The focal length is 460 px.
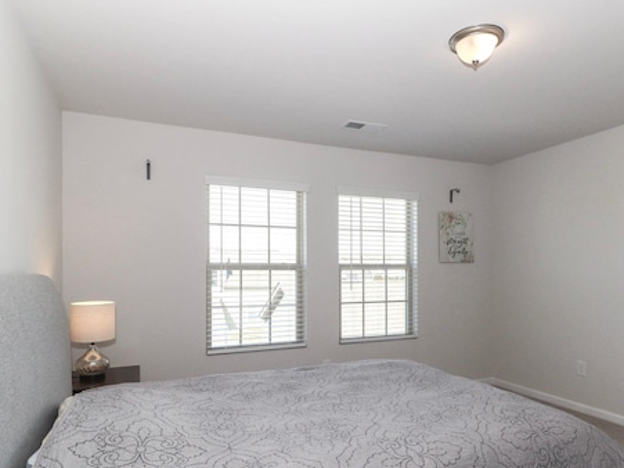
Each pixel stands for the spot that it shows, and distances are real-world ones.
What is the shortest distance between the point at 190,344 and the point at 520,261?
3.35 meters

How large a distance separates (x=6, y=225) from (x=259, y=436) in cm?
134

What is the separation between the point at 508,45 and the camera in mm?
2380

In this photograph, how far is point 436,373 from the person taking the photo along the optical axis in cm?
257

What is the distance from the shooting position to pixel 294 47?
2474 mm

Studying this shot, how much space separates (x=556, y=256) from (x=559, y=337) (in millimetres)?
759

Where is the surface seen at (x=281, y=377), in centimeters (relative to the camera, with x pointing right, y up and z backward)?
(-16, -79, -250)

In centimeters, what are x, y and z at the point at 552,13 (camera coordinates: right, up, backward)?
(110, 100, -208)

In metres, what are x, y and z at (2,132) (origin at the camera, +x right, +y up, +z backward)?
(-1.22, 0.40, -1.90)

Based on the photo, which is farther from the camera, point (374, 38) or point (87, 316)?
point (87, 316)

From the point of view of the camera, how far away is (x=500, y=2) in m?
2.01

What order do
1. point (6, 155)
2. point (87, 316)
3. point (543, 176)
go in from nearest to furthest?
point (6, 155) → point (87, 316) → point (543, 176)

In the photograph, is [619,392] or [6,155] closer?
[6,155]

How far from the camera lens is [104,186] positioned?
361 cm

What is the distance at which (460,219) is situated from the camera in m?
4.90

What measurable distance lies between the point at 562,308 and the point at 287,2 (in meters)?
3.65

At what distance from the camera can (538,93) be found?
302 centimetres

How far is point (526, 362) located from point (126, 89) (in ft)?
14.2

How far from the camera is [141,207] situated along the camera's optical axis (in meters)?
3.71

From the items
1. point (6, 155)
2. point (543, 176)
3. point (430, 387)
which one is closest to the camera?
point (6, 155)

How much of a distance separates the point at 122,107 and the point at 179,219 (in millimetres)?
929

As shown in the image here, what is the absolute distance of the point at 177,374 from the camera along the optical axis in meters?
3.72

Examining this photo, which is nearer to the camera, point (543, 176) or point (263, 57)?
point (263, 57)
